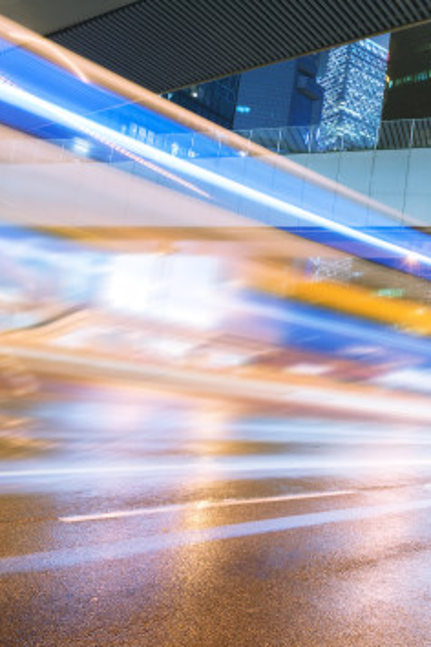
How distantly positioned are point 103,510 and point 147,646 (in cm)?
355

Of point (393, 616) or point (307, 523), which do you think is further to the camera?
point (307, 523)

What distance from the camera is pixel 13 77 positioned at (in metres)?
19.2

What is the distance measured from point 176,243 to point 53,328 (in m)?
8.30

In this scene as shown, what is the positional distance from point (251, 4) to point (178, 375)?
52.7ft

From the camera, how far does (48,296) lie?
79.9ft

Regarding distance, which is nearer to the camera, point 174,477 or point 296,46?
point 174,477

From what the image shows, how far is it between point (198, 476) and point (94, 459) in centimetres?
197

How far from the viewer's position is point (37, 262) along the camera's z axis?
82.9 feet

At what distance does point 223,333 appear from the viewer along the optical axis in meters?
26.7

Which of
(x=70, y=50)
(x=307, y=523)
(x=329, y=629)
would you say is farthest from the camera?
(x=70, y=50)

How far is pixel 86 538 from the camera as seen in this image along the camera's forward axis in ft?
21.8

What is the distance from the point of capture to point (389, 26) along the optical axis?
13.6 metres

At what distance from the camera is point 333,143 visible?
26585mm

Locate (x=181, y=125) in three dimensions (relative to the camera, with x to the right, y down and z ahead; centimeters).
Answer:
(-138, -884, 2950)

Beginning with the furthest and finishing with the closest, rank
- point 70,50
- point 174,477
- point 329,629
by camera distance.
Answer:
point 70,50 > point 174,477 > point 329,629

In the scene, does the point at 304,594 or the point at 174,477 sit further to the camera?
the point at 174,477

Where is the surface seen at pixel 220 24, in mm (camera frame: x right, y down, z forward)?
(131, -6361, 13873)

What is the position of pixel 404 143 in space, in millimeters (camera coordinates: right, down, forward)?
(7262, -6915, 24374)

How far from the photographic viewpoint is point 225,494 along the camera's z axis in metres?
9.06

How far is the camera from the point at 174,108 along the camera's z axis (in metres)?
28.7

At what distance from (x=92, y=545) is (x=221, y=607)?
180cm

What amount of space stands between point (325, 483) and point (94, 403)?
39.3ft
